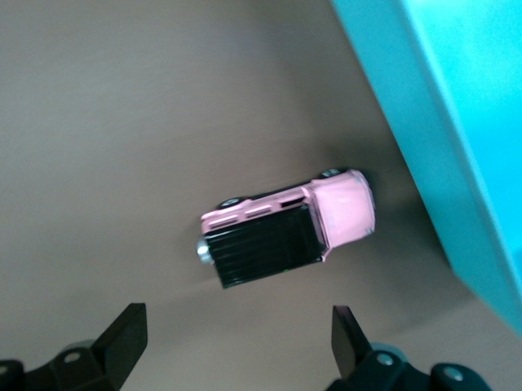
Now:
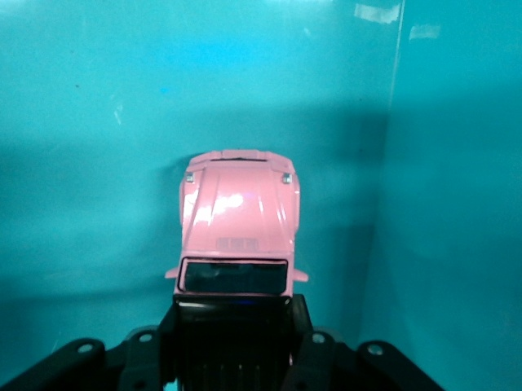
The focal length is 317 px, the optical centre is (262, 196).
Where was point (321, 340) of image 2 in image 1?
on the gripper
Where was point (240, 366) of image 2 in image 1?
out of view
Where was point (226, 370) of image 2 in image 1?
out of view
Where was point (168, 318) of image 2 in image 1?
on the gripper
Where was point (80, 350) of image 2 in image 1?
on the gripper
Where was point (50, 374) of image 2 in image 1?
on the gripper
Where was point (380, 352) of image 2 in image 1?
on the gripper
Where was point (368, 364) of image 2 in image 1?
on the gripper
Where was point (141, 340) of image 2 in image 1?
on the gripper
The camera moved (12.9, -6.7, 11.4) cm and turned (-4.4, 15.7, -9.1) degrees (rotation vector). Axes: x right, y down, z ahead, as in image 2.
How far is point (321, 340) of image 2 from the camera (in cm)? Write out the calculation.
Match in image 1: it moves with the camera, so can't triangulate
Depth by eye: about 11.4 cm
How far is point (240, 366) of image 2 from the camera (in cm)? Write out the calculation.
Match in image 1: out of view, so can't triangulate
Depth by eye: about 13.3 cm
